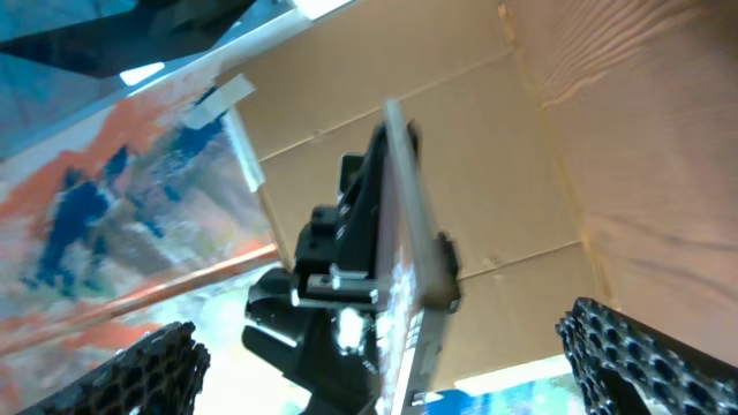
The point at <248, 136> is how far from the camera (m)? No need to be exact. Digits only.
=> 0.80
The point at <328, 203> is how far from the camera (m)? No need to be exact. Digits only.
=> 0.77
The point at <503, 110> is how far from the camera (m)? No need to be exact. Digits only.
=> 0.69
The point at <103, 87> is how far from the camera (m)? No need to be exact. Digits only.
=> 0.87
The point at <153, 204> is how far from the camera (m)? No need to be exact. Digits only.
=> 0.88
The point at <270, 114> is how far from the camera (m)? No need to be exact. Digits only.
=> 0.78
